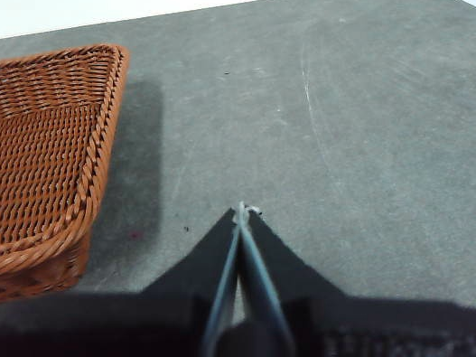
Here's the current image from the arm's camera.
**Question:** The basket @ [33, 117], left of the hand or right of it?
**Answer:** I'm going with left.

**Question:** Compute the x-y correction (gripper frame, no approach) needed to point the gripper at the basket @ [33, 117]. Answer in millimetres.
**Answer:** Move the gripper 214 millimetres left and 58 millimetres down.

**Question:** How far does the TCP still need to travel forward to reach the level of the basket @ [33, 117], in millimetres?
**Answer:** About 281 millimetres, forward only.

